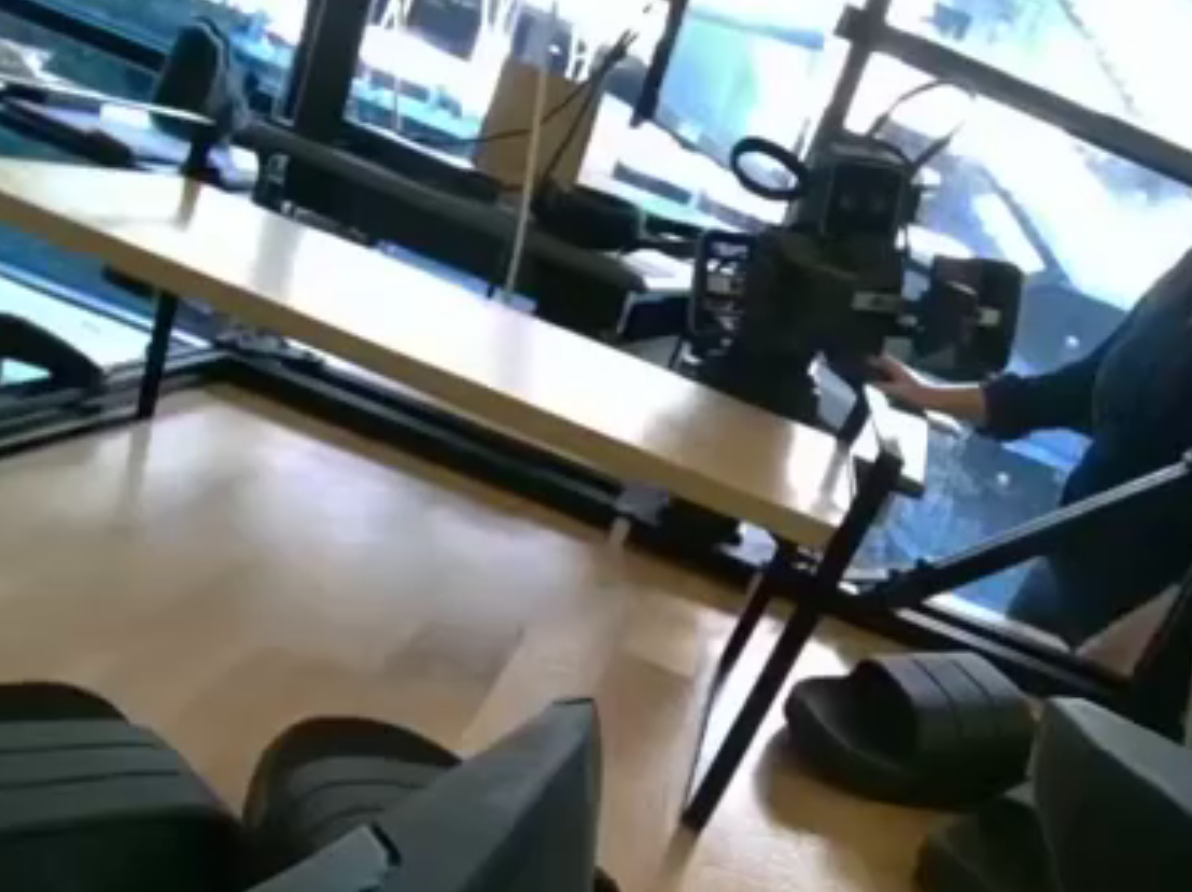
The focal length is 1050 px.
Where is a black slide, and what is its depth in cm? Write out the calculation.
Position in the image: (912, 728)
Edge pixels: (910, 654), (910, 803)
Apparent size = 803 - 654 = 149 px
Physical size ~ 8.3 cm
Distance from the camera = focal length * physical size / apparent size = 1050 * 8.3 / 149 = 58.5 cm
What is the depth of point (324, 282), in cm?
47.9
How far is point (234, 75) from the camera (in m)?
2.44
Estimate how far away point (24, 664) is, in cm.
37.9
